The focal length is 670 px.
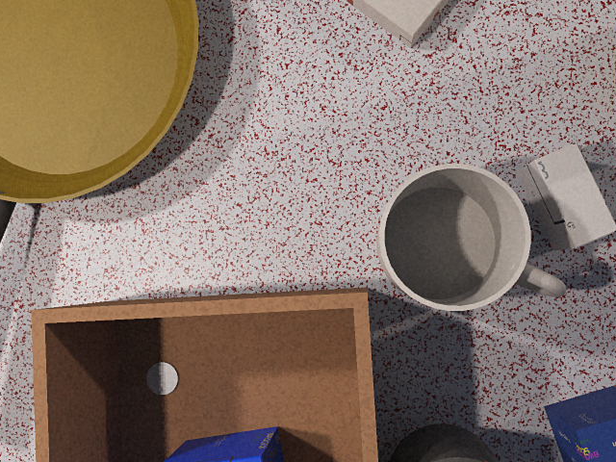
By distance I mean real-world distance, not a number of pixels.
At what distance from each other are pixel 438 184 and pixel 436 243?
45 millimetres

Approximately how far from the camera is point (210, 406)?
1.646 feet

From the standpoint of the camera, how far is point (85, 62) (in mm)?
525

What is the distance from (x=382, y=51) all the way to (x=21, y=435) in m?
0.405

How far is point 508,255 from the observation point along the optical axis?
1.441 ft

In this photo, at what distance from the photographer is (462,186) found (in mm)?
468

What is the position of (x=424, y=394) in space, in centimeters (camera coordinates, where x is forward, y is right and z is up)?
(49.2, 8.5, -11.8)

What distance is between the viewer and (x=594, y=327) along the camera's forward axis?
48.5 centimetres

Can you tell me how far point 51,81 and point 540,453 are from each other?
1.514 ft

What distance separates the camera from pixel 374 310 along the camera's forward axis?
0.499m

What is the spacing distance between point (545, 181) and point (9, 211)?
14.83 inches

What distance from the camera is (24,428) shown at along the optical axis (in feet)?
1.691

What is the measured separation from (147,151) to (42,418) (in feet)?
0.626

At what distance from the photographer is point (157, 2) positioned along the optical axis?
0.523 metres

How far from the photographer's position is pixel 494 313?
49.2cm

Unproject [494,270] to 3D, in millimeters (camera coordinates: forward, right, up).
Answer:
(466, 127, -27)

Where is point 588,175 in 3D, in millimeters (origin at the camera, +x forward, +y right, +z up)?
(439, 179, 35)
